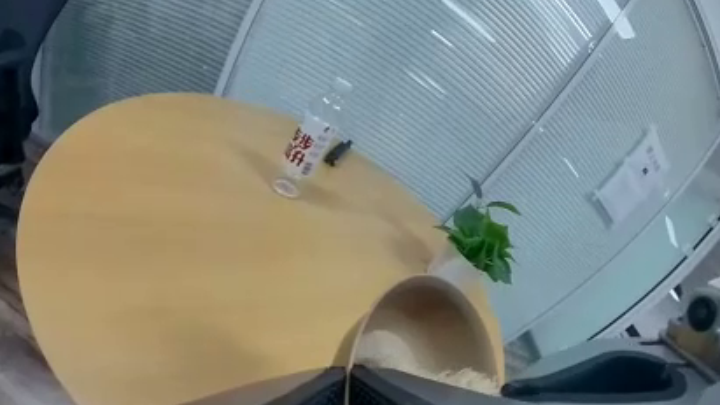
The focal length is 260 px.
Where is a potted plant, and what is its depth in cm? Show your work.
Location: (477, 248)
Opposite edges: (440, 225), (510, 243)
Size in pixels = √((510 - 440)² + (243 - 225)²) = 72 px
Physical size ≈ 13.9 cm
Depth = focal length · physical size / size in pixels = 260 · 13.9 / 72 = 50.2 cm
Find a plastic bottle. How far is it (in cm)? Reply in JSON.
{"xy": [321, 121], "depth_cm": 40.3}
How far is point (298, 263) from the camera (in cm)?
38.1
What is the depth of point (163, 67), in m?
0.844
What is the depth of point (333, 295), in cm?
37.4
